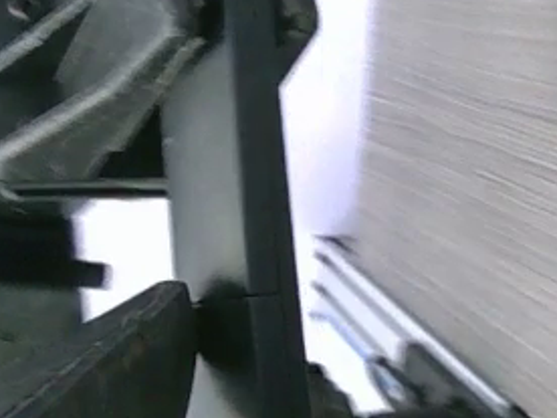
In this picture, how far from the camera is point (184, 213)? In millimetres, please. about 164 mm
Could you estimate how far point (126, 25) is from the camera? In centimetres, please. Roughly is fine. about 17 cm
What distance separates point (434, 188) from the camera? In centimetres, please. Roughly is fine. about 58 cm
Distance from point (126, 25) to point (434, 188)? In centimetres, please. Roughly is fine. about 44 cm
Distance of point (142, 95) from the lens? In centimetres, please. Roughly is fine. about 17 cm
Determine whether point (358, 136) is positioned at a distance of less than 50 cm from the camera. no
